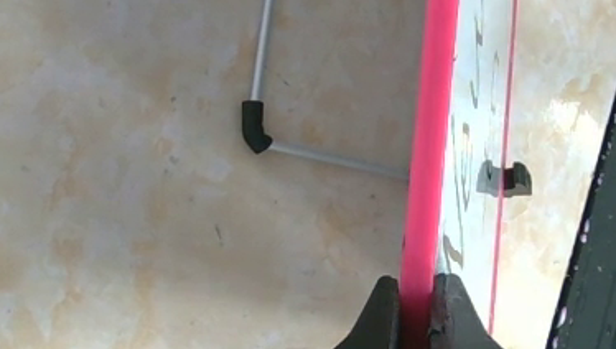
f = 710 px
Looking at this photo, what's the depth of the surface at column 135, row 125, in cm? 33.6 centimetres
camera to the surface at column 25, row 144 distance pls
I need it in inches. 12.4 inches
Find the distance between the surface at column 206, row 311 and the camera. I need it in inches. 13.4 inches
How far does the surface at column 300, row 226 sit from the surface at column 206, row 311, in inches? 2.5 inches
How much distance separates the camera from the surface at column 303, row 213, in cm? 37.0 centimetres
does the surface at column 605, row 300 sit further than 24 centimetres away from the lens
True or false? true
